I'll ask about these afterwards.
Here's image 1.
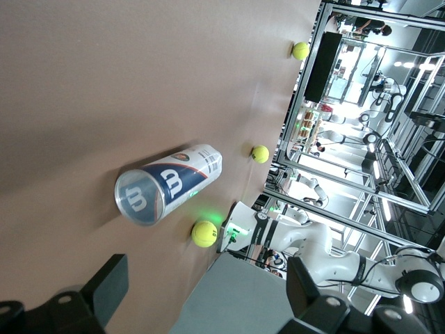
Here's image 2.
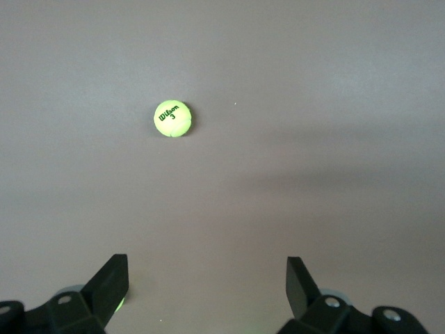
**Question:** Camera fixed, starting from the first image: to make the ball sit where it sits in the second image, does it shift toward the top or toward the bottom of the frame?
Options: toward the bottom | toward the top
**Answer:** toward the top

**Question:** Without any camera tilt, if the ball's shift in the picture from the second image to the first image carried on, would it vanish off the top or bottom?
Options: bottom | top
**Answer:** bottom

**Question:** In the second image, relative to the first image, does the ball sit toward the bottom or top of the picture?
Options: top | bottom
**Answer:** top

